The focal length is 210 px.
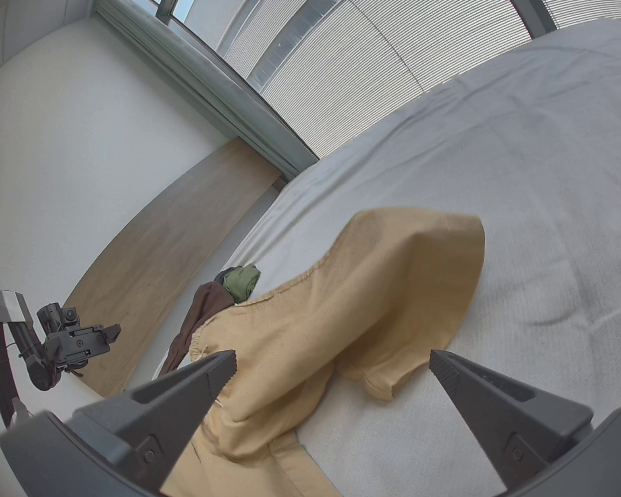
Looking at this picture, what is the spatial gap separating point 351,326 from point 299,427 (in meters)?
0.11

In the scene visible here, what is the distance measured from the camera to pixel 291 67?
911 millimetres

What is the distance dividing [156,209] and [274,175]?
720mm

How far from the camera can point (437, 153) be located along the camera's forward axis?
0.27 metres

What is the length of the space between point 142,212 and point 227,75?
3.002ft

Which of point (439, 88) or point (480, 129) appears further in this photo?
point (439, 88)

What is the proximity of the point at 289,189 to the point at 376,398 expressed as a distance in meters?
1.10

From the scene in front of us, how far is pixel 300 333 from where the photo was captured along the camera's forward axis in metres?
0.13

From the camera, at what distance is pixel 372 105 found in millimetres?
925

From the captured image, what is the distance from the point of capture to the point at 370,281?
0.364 feet

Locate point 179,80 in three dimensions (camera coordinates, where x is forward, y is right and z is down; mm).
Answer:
(1002, -870, -1068)

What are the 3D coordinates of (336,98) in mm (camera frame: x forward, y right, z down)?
(967, 123, -805)

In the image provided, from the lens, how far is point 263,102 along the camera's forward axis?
1.11 m

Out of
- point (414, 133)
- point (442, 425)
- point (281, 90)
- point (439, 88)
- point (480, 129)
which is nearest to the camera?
point (442, 425)

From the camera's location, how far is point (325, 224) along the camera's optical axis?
408 mm

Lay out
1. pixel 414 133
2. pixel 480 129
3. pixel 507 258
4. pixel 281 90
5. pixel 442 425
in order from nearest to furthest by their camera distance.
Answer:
pixel 442 425 → pixel 507 258 → pixel 480 129 → pixel 414 133 → pixel 281 90

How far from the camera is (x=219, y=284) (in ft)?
1.67

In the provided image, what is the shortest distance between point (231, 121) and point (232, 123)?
0.056 ft

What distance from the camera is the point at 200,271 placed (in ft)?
3.03

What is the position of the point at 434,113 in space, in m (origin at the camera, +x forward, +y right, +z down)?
(0.402, 0.298, -0.335)

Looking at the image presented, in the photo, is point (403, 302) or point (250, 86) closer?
point (403, 302)

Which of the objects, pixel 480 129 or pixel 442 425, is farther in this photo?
pixel 480 129

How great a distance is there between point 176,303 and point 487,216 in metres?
1.05
